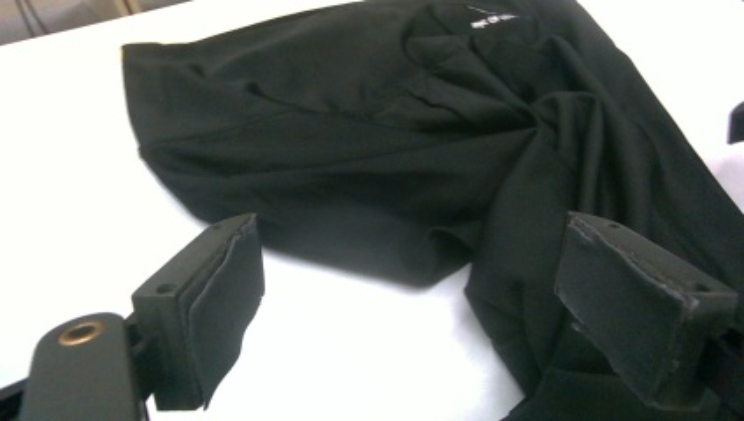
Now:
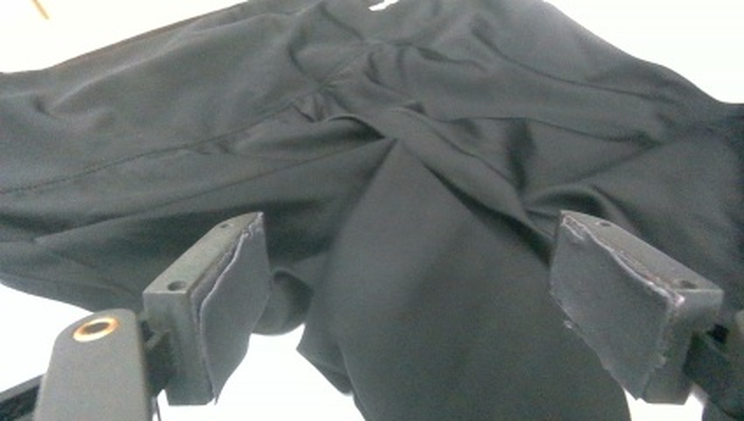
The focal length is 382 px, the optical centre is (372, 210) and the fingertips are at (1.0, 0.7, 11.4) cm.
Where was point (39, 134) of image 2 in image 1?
[204, 93]
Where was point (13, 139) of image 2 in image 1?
[185, 96]
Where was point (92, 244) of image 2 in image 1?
[280, 188]
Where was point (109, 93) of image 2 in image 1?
[252, 65]
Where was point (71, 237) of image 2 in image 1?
[259, 179]
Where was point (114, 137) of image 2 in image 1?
[263, 102]
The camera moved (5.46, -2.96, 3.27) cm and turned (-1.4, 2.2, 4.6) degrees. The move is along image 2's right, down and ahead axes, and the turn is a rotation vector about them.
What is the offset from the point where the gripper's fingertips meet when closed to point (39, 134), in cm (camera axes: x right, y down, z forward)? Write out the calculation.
Same point in image 1: (204, 93)
Lens distortion: small
With the camera's turn undone = (204, 93) rotated by (1.4, -2.2, -4.6) degrees = (175, 95)
Shift in x = 175 − 39 = 136 px
Pixels from centre = 175 − 372 = -197 px
Depth = (focal length × move right − pixels from centre × move ahead) / shift = (382 × 5.46 − (-197) × 3.27) / 136 = (2085.72 − (-644.19)) / 136 = 2729.91 / 136 = 20.1 cm
Right of the camera ≈ -17.7 cm
Down from the camera ≈ -4.1 cm
From the fingertips = (right, down, depth) − fingertips = (-17.7, -4.1, 20.1) − (1.0, 0.7, 11.4) = (-18.7, -4.8, 8.7) cm
Between the fingers? no
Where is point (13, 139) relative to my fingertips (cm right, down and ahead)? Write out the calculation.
Same point in image 1: (185, 96)
Lens distortion: small
With the camera's turn undone = (185, 96) rotated by (1.4, -2.2, -4.6) degrees = (156, 100)
Shift in x = 156 − 13 = 143 px
Pixels from centre = 156 − 372 = -216 px
Depth = (focal length × move right − pixels from centre × move ahead) / shift = (382 × 5.46 − (-216) × 3.27) / 143 = (2085.72 − (-706.32)) / 143 = 2792.04 / 143 = 19.5 cm
Right of the camera ≈ -18.5 cm
Down from the camera ≈ -3.7 cm
From the fingertips = (right, down, depth) − fingertips = (-18.5, -3.7, 19.5) − (1.0, 0.7, 11.4) = (-19.5, -4.4, 8.1) cm
Between the fingers? no
